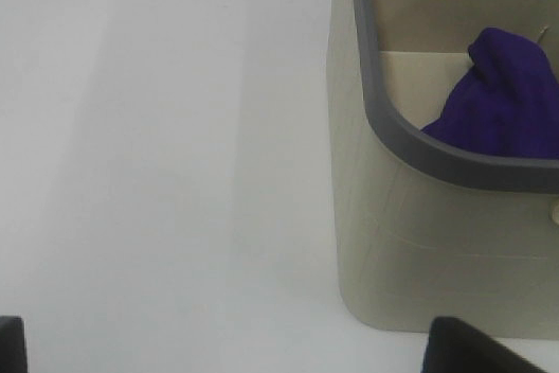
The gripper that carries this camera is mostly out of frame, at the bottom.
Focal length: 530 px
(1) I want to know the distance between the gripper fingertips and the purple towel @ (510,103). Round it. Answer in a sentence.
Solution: The fingertips are 16 inches from the purple towel @ (510,103).
